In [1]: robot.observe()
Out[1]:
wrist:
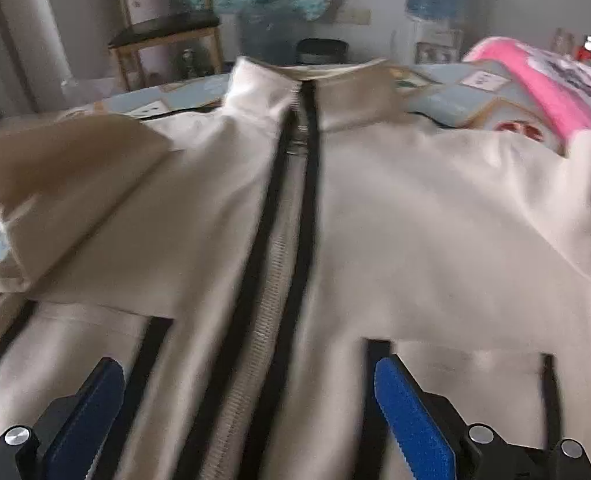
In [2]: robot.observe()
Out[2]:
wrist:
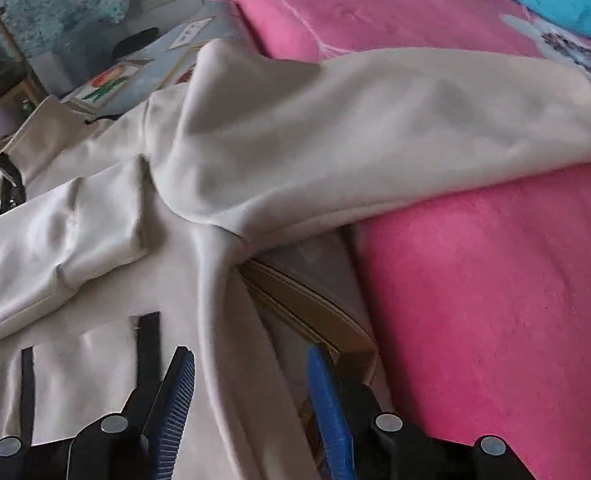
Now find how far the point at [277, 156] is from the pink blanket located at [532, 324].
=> 180 millimetres
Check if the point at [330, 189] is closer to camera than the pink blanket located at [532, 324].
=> No
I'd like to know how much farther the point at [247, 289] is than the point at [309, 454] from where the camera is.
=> 48 millimetres
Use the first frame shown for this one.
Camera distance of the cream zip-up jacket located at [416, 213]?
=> 225 millimetres
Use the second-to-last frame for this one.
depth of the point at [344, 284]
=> 184 millimetres
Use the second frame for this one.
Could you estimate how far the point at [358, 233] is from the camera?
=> 210 millimetres
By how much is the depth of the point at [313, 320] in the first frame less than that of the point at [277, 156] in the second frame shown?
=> 64 millimetres
